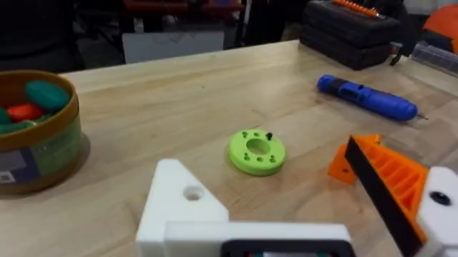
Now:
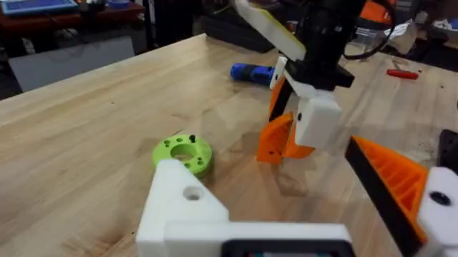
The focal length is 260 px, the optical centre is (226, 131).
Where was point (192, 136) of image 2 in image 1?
[269, 134]
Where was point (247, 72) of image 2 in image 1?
[336, 86]
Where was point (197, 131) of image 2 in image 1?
[275, 131]
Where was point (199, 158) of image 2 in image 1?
[272, 156]
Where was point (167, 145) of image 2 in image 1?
[244, 136]
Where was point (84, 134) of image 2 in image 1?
[175, 108]
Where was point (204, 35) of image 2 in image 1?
[297, 42]
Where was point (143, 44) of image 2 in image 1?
[232, 41]
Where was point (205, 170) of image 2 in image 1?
[274, 169]
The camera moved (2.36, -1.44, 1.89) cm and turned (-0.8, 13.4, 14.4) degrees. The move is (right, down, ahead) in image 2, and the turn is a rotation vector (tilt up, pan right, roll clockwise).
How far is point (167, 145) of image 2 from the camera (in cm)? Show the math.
In image 1: (244, 136)
Lens distortion: small
With the camera's turn undone = (244, 136) rotated by (0.8, -13.4, -14.4) degrees = (184, 135)
Parallax in x = 184 - 167 = 17 px
Pixels from centre = 184 - 226 = -42 px
Depth = (focal length * move right - pixels from centre * move ahead) / parallax = (260 * 2.36 - (-42) * 1.89) / 17 = (613.6 - (-79.38)) / 17 = 692.98 / 17 = 40.8 cm
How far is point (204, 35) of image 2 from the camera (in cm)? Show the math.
In image 1: (297, 42)
Lens distortion: small
With the camera's turn undone = (297, 42) rotated by (0.8, -13.4, -14.4) degrees = (211, 33)
Parallax in x = 211 - 204 = 7 px, too small to triangulate
Depth: about 87.3 cm
